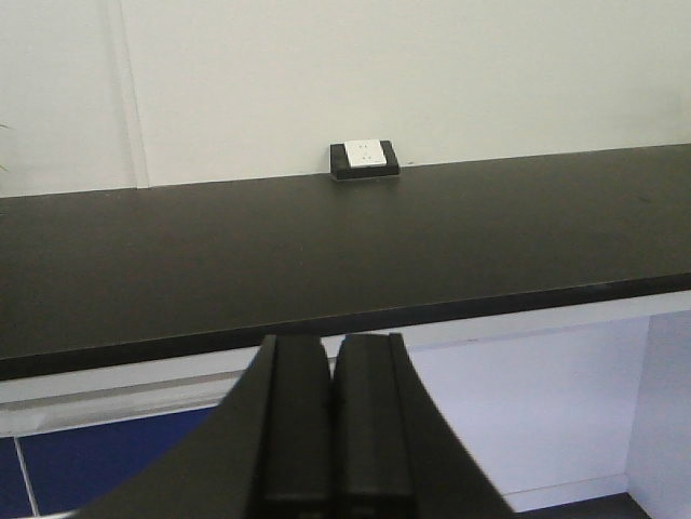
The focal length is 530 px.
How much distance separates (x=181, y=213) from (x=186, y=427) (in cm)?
45.0

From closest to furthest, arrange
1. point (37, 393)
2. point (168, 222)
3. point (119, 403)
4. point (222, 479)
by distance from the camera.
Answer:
point (222, 479) < point (37, 393) < point (119, 403) < point (168, 222)

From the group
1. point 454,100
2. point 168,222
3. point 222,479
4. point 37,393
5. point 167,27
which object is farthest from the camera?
point 454,100

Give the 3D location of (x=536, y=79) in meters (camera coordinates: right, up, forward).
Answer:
(0.479, 0.373, 1.282)

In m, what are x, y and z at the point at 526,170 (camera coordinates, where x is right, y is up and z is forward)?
(0.419, 0.144, 1.175)

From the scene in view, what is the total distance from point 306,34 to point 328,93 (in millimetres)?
132

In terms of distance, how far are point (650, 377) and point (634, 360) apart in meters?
0.044

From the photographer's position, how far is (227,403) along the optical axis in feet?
0.307

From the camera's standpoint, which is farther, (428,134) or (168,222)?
(428,134)

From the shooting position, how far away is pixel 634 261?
663 millimetres

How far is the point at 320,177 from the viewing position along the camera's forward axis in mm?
1201

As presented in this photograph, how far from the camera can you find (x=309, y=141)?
4.002 feet

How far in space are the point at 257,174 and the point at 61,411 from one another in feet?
2.423

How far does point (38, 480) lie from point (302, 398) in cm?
62.6

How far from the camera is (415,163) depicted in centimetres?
128.6

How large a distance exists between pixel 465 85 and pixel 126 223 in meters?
0.812

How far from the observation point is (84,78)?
109.5 cm

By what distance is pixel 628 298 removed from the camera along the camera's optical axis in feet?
2.052

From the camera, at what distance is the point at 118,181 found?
3.825 ft

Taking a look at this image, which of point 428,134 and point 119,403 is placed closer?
point 119,403

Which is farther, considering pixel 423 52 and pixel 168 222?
pixel 423 52

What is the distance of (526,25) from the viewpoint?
123.8 cm

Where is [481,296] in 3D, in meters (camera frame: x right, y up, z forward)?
(0.160, -0.066, 0.586)
